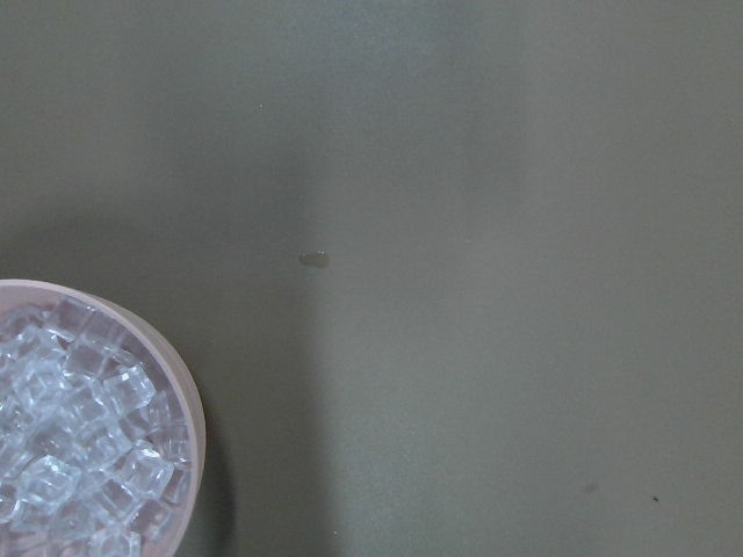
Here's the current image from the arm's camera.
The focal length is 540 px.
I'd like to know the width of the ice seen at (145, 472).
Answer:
about 3 centimetres
